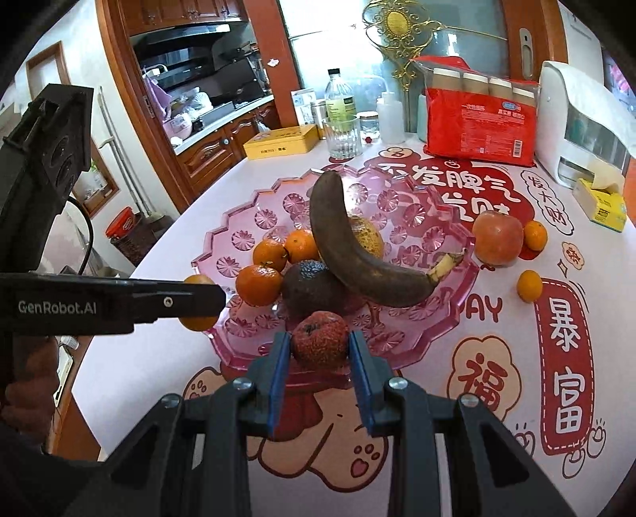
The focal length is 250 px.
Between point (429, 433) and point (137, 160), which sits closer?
point (429, 433)

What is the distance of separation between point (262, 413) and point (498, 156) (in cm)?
59.0

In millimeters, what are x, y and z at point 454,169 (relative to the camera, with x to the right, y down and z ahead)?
(265, -205, 392)

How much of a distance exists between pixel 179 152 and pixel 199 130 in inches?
10.24

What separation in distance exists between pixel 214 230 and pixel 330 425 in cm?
24.1

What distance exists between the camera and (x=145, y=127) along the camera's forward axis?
775 mm

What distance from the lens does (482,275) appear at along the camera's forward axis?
23.5 centimetres

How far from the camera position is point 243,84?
1505 millimetres

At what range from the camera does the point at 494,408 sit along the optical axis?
0.476ft

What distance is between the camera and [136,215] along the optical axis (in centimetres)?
106.3

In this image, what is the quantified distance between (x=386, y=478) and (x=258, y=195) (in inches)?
13.38

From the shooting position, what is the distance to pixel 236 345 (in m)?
0.172

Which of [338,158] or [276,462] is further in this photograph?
[338,158]

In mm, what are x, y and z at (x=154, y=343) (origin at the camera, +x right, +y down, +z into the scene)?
(-220, 93, 261)

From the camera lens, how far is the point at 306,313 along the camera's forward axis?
0.204 metres

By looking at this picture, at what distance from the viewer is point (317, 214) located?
0.190 meters

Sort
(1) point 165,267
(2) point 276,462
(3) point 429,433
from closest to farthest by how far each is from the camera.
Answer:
(3) point 429,433, (2) point 276,462, (1) point 165,267
